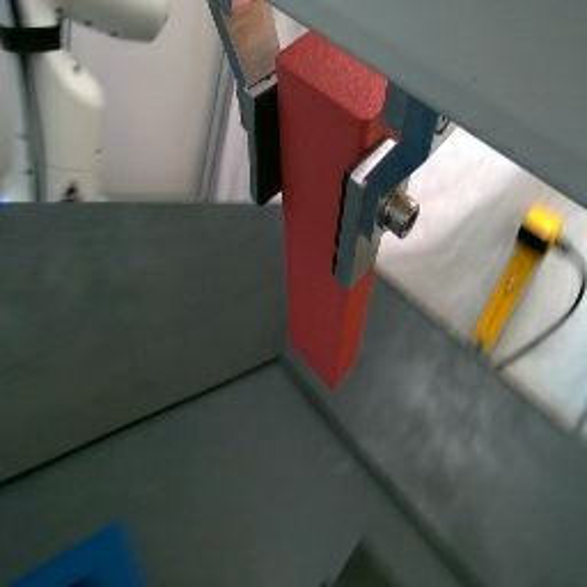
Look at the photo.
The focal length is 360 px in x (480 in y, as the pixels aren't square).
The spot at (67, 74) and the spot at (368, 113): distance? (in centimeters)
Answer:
51.2cm.
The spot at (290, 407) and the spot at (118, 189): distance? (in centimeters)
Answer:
64.0cm.
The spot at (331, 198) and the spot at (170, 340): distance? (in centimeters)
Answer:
39.0cm.
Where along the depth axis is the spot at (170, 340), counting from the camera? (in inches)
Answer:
18.8in.
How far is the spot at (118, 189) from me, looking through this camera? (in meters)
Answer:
0.898m.
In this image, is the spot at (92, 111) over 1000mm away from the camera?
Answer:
No.
